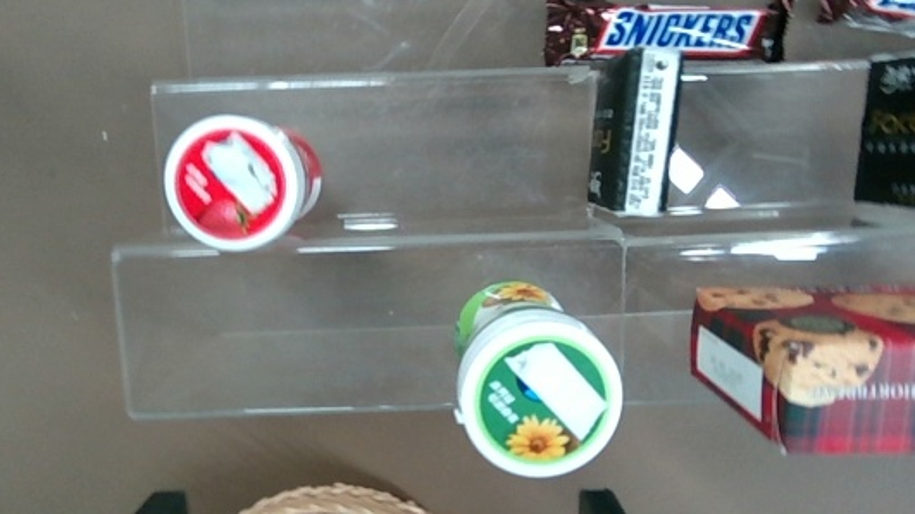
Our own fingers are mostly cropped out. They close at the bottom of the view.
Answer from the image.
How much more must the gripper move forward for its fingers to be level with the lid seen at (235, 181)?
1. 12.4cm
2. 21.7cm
1
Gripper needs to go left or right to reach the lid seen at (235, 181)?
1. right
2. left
2
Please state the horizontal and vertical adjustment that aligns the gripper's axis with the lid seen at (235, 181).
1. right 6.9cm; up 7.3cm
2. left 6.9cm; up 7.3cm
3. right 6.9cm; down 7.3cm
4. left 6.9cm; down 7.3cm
2
